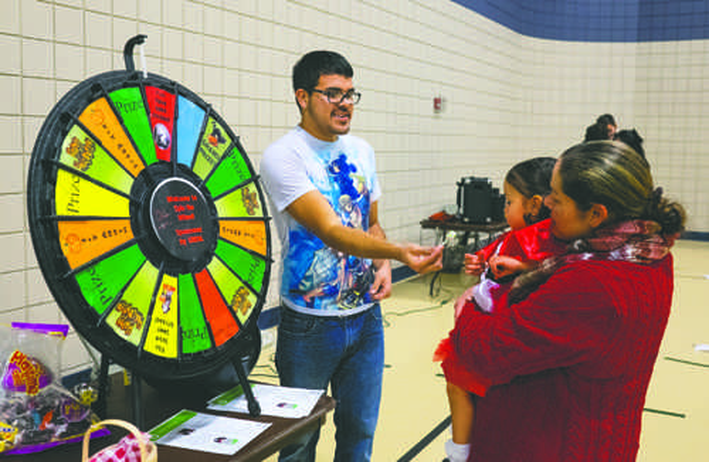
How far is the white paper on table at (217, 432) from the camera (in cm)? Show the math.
Opposite edges: (149, 434), (271, 425)
Real size ~ 23.1 cm
Apparent size = sqrt((271 - 149)**2 + (434 - 425)**2) = 122 px
Focal length ~ 640 px
Distance = focal length * real size / apparent size = 640 * 23.1 / 122 = 121.2 cm
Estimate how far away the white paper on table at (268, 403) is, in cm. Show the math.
Opposite edges: (216, 396), (315, 407)
Real size ~ 21.3 cm
Apparent size = sqrt((315 - 216)**2 + (407 - 396)**2) = 100 px
Distance = focal length * real size / apparent size = 640 * 21.3 / 100 = 136.3 cm
